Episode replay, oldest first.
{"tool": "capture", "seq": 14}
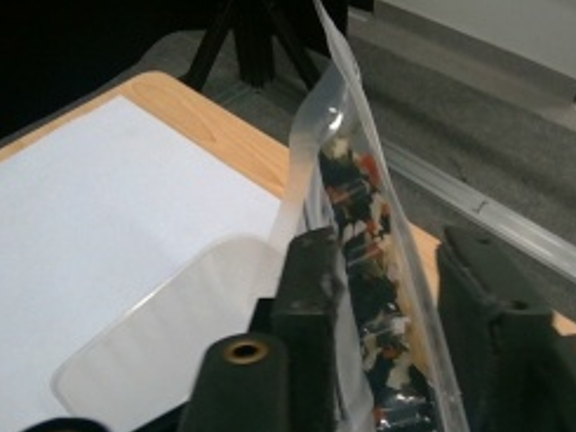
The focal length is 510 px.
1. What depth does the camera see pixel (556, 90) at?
5.0 feet
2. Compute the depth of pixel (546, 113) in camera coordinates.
4.8 feet
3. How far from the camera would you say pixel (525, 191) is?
4.2 feet
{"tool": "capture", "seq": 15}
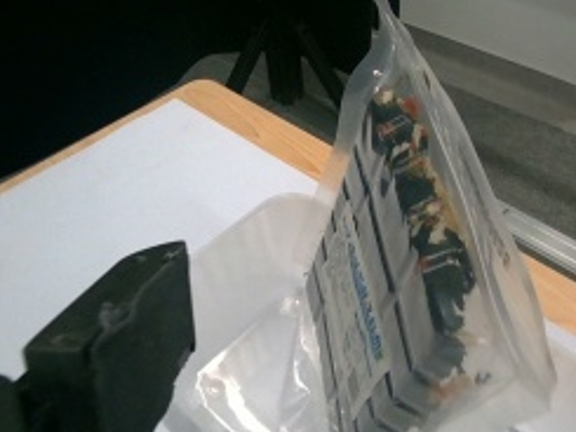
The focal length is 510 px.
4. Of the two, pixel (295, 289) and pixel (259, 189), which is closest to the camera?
pixel (295, 289)
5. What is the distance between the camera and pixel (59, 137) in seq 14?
1.6 feet
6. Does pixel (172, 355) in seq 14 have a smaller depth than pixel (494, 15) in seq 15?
yes
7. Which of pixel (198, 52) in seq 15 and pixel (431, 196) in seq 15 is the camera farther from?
pixel (198, 52) in seq 15
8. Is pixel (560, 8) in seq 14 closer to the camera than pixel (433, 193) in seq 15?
no
